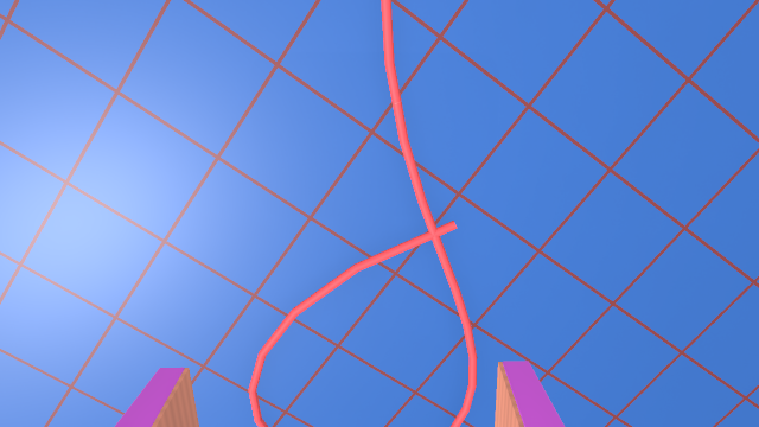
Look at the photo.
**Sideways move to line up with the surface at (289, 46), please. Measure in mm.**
left: 21 mm

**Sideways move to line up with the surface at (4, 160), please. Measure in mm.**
left: 116 mm

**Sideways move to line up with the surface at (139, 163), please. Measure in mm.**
left: 72 mm

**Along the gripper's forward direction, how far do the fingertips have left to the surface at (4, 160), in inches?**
approx. 3 in

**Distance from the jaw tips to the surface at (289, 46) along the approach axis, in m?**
approx. 0.08 m

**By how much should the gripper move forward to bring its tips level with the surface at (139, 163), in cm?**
approx. 8 cm

